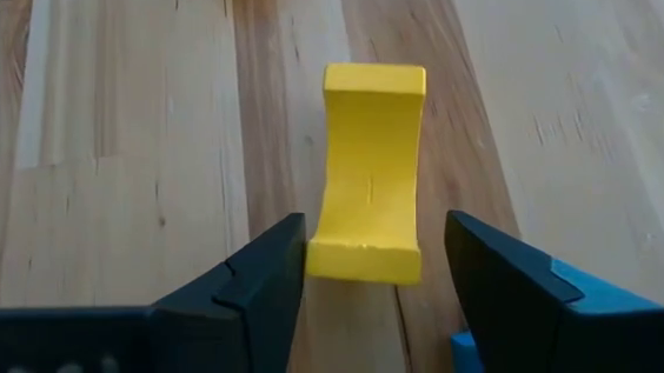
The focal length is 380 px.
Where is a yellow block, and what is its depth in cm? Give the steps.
Pixel: (363, 248)
Edges: (362, 280), (374, 64)
Size in the image = √((374 - 362)² + (280 - 64)²) = 216 px
Actual size ≈ 5.9 cm
Distance = focal length · actual size / size in the image = 380 · 5.9 / 216 = 10.4 cm
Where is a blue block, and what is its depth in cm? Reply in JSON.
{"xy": [462, 350], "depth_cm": 11.1}
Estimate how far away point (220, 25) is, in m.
0.153
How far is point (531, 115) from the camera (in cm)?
13.4
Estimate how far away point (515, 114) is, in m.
0.134
